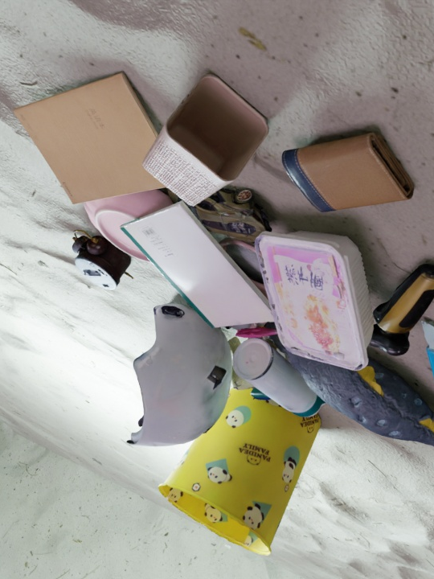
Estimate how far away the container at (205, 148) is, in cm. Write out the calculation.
Edges: (242, 97), (168, 189)
Actual size ≈ 12.7 cm
Size in pixels = √((242 − 168)² + (189 − 97)²) = 118 px
Focal length ≈ 740 px
Depth = focal length × actual size ÷ size in pixels = 740 × 12.7 ÷ 118 = 79.6 cm
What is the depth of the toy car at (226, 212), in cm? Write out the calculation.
Edges: (218, 190), (251, 244)
Actual size ≈ 8.0 cm
Size in pixels = √((251 − 218)² + (244 − 190)²) = 63 px
Depth = focal length × actual size ÷ size in pixels = 740 × 8.0 ÷ 63 = 94.0 cm
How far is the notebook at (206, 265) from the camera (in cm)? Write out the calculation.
Edges: (150, 214), (250, 325)
Actual size ≈ 20.4 cm
Size in pixels = √((250 − 150)² + (325 − 214)²) = 149 px
Depth = focal length × actual size ÷ size in pixels = 740 × 20.4 ÷ 149 = 101.3 cm
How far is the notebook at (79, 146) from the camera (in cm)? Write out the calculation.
Edges: (46, 161), (153, 125)
Actual size ≈ 14.3 cm
Size in pixels = √((153 − 46)² + (161 − 125)²) = 113 px
Depth = focal length × actual size ÷ size in pixels = 740 × 14.3 ÷ 113 = 93.6 cm
